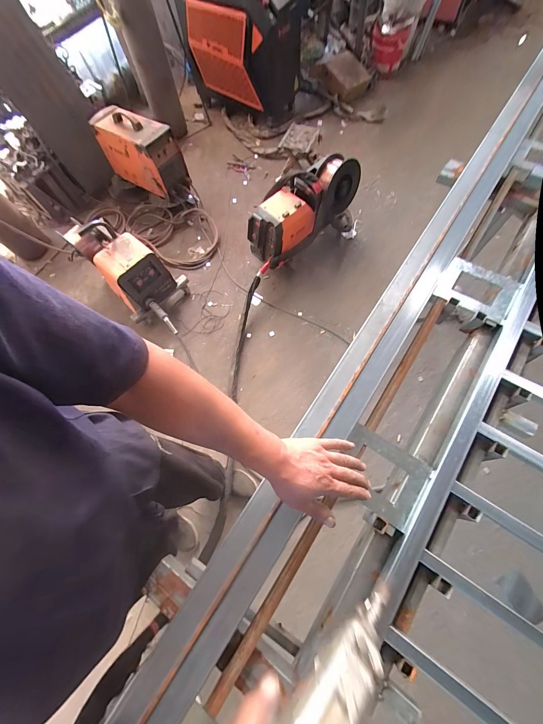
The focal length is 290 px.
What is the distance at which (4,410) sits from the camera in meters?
0.189

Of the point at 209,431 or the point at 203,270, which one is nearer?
the point at 209,431

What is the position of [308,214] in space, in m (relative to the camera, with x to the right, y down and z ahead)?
(0.199, -0.781, 1.515)

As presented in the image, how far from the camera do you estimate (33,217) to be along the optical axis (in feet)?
6.850

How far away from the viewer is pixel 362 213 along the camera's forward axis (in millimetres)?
2083

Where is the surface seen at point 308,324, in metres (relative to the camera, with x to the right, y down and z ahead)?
(0.214, -0.214, 1.652)

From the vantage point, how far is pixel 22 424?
0.201m

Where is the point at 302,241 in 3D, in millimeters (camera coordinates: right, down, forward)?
(170, -670, 1587)

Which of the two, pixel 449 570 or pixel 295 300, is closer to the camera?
pixel 449 570

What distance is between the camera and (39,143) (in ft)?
6.171

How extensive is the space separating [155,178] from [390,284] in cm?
186.0

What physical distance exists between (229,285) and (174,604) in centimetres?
160.3

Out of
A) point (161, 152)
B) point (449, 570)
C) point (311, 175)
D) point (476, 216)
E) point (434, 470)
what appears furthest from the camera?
point (161, 152)

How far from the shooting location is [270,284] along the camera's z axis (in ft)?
5.872

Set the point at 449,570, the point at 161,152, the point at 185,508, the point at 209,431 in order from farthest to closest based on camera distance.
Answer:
the point at 161,152, the point at 185,508, the point at 449,570, the point at 209,431

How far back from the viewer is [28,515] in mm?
203

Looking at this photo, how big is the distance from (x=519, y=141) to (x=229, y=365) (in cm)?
135.7

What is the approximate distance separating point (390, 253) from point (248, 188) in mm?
1341

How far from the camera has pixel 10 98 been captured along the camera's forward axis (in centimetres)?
176.9

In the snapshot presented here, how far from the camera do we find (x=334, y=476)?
0.436m

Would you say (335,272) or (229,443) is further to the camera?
(335,272)

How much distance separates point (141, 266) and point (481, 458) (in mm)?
1575

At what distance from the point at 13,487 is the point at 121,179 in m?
2.492
